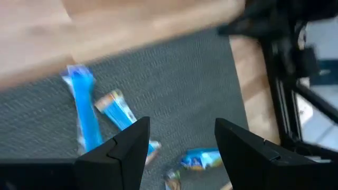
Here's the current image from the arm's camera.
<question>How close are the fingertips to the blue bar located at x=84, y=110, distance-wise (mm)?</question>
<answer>187 millimeters.</answer>
